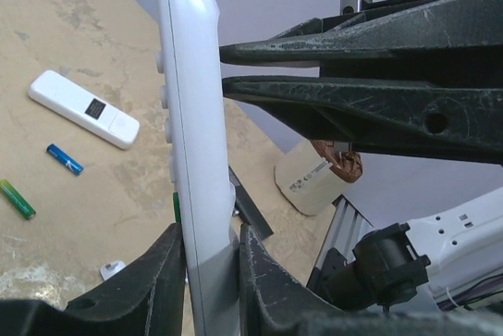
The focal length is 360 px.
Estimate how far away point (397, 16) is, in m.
0.125
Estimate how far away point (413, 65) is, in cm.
13.8
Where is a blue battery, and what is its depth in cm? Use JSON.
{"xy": [64, 158], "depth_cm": 38.9}
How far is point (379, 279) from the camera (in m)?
0.444
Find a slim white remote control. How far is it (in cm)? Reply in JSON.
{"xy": [52, 89], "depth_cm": 42.8}
